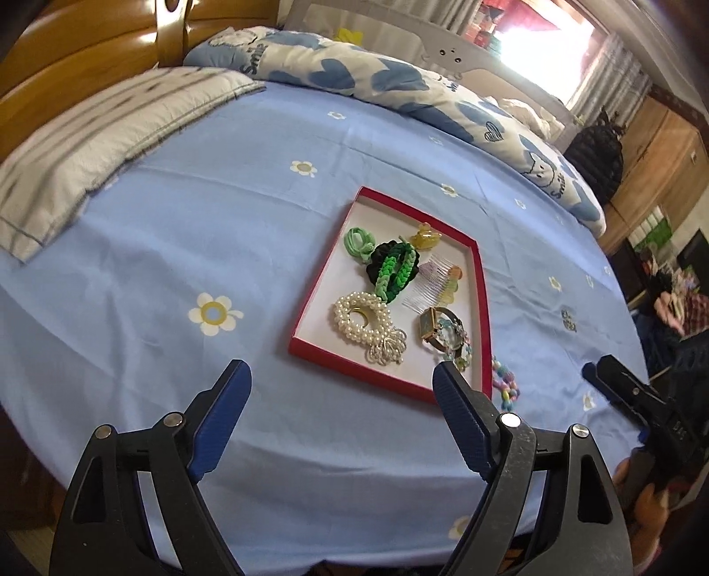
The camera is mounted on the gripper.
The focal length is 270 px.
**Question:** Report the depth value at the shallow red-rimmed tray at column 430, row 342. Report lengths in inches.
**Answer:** Approx. 11.1 in.

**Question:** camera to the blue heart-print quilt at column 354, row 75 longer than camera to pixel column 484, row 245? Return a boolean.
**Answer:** True

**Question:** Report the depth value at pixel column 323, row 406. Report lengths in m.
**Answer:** Approx. 0.215 m.

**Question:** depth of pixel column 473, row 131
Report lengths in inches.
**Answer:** Approx. 29.6 in.

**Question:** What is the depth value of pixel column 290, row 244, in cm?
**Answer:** Approx. 31.7 cm.

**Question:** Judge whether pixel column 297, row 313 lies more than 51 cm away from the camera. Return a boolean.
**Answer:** False

